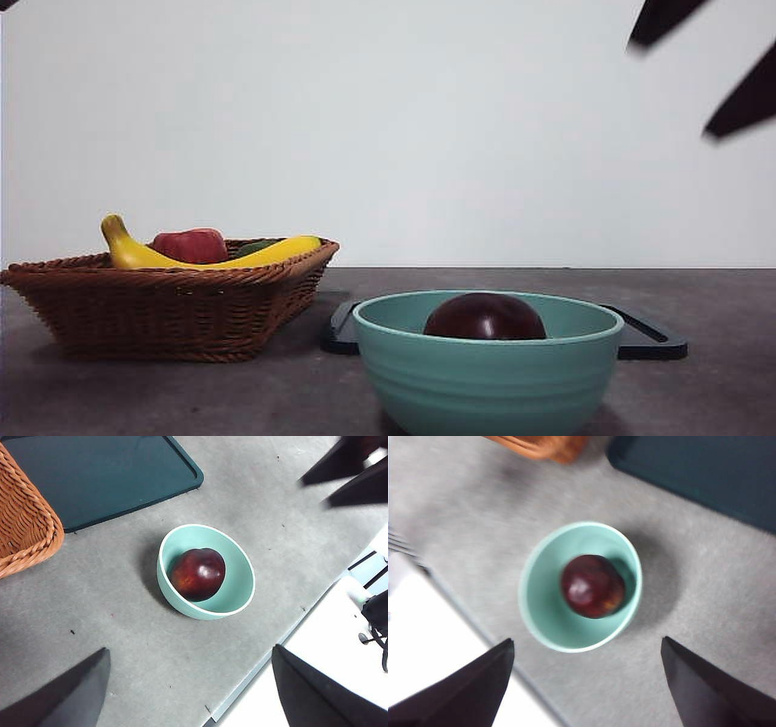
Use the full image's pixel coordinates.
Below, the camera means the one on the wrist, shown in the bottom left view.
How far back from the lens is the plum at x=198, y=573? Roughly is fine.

It's 34 centimetres away.

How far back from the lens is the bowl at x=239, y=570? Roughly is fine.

It's 39 centimetres away.

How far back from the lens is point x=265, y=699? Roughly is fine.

It's 36 centimetres away.

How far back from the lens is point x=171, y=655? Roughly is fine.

It's 34 centimetres away.

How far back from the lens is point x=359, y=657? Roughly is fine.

It's 46 centimetres away.

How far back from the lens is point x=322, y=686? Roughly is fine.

It's 9 centimetres away.

